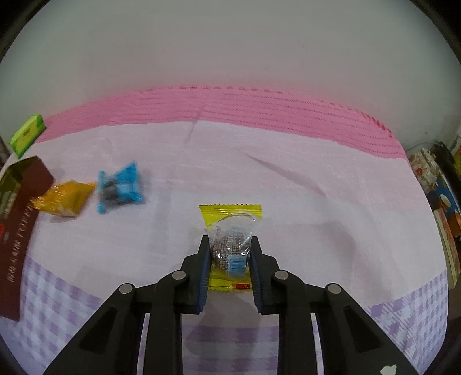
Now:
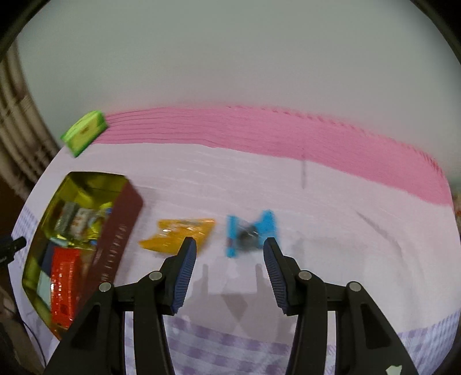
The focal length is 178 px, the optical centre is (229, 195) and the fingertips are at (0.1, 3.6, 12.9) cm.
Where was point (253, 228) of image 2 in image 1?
[113, 179]
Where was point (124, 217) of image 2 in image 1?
[34, 191]
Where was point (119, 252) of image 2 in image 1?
[30, 223]
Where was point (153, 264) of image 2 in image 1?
[49, 228]
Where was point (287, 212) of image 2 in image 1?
[162, 166]
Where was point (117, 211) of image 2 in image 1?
[27, 184]
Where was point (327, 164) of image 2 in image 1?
[222, 121]
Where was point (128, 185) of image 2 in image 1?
[39, 163]
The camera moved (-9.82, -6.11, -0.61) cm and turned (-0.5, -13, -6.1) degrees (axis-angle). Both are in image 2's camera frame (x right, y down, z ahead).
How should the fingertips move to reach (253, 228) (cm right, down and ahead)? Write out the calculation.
Match in image 1: (113, 179)
Lens distortion: too large to triangulate
Estimated depth ≈ 17.5 cm
Right of the camera = (x − centre x) × depth ÷ focal length = (253 − 229) × 17.5 ÷ 178 = 2.4 cm
Down from the camera = (y − centre y) × depth ÷ focal length = (228 − 195) × 17.5 ÷ 178 = 3.2 cm
From the fingertips = (right, down, depth) − fingertips = (2.4, 3.2, 17.5) − (0.1, 3.6, 12.9) = (2.3, -0.4, 4.6) cm
Between the fingers? no
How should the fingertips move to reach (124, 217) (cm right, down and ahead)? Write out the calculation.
Match in image 1: (34, 191)
Lens distortion: too large to triangulate
Estimated depth ≈ 18.8 cm
Right of the camera ≈ -12.6 cm
Down from the camera ≈ 2.7 cm
From the fingertips = (right, down, depth) − fingertips = (-12.6, 2.7, 18.8) − (0.1, 3.6, 12.9) = (-12.7, -0.9, 5.9) cm
Between the fingers? no
